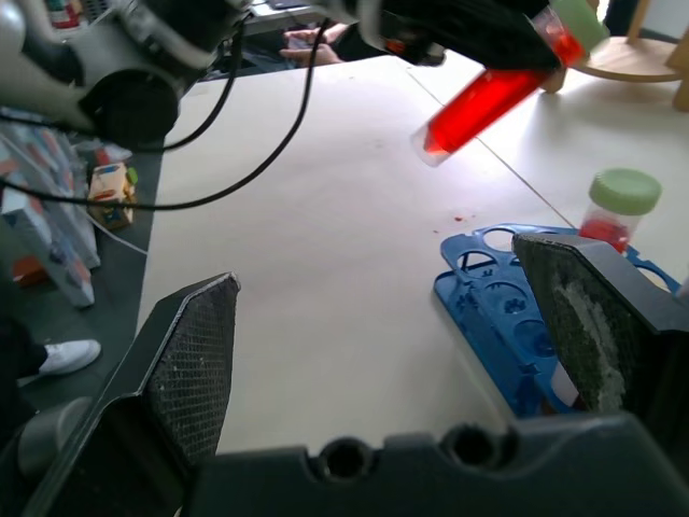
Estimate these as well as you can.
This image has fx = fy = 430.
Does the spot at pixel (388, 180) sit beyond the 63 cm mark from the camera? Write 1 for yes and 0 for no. 0
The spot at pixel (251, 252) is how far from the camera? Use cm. About 37.8 cm
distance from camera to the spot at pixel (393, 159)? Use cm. About 50.1 cm
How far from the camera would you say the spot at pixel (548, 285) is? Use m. About 0.088 m
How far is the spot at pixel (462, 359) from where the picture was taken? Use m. About 0.297 m
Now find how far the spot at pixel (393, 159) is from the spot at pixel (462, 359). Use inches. About 10.9 in
